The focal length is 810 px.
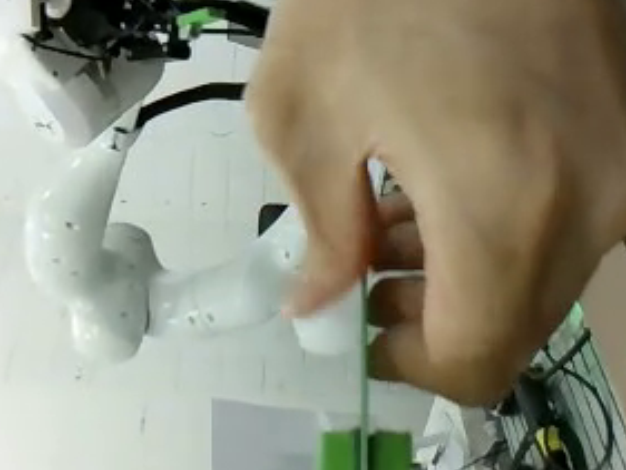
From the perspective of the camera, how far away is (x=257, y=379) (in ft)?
10.96

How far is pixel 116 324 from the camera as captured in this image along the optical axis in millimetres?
1086

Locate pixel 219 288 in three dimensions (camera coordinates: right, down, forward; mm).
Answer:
(-134, 76, 1129)

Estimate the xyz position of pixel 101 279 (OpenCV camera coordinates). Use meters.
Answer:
(-0.288, 0.059, 1.059)

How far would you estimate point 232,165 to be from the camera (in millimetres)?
3831

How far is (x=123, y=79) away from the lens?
0.82 m

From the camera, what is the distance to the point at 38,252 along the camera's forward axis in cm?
99.5

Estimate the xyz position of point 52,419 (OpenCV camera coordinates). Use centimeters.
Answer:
(-104.7, 73.1, 302.0)

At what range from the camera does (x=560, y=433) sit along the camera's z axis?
1.06m

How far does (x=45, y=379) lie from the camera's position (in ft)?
10.38

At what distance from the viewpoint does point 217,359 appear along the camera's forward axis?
11.130 ft

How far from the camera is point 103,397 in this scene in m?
3.15
